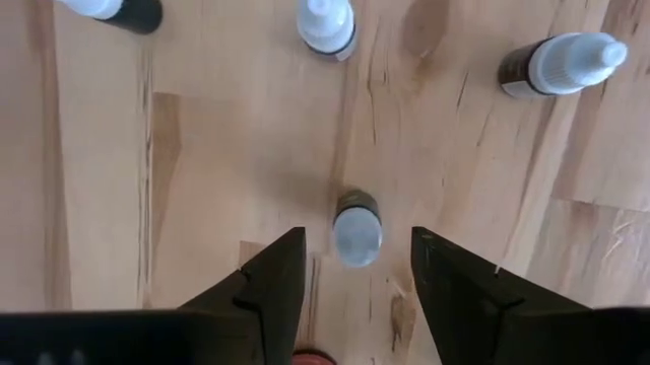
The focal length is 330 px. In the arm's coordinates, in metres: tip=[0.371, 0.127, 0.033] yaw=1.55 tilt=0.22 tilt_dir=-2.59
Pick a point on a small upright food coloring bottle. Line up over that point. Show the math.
Small upright food coloring bottle: pixel (356, 225)
Where the gripper would land: (362, 238)
Offset right in the image ≈ -0.002 m
Offset up in the image ≈ 0.003 m
Image right, in the arm's axes = (cos(yaw), sin(yaw)) = (cos(1.55), sin(1.55)) = (0.021, 1.000)
Image up, in the arm's axes = (-sin(yaw), cos(yaw)) = (-1.000, 0.021)
Move = offset right · image right + offset up · image up = -0.002 · (0.021, 1.000) + 0.003 · (-1.000, 0.021) = (-0.003, -0.002) m
Goal = tip + move = (0.371, 0.127) + (-0.003, -0.002) = (0.368, 0.125) m
Distance to move = √((-0.003)² + (-0.002)²) = 0.004 m
Lined up to begin with (within 0.02 m)? 0.004 < 0.02, so yes
